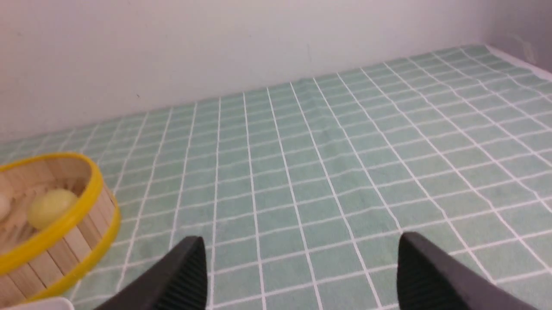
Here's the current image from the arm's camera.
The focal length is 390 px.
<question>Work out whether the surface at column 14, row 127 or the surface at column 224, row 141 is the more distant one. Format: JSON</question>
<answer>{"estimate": "surface at column 14, row 127"}</answer>
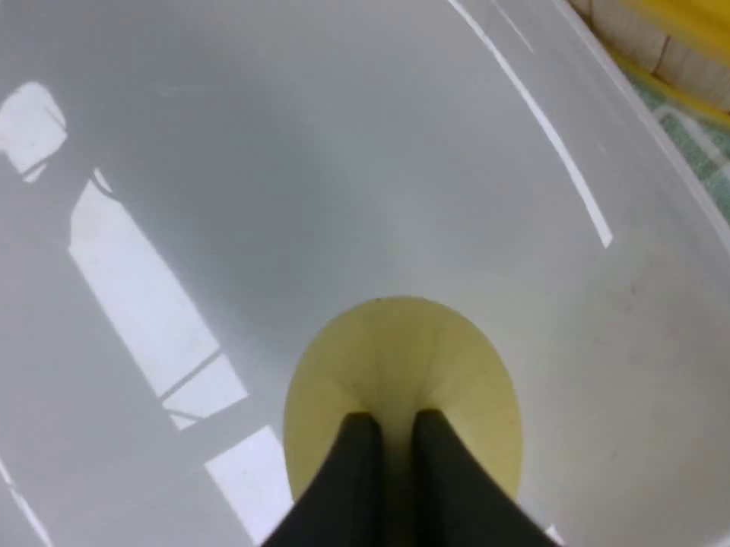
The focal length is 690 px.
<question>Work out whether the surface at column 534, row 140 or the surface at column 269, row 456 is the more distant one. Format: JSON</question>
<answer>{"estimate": "surface at column 269, row 456"}</answer>
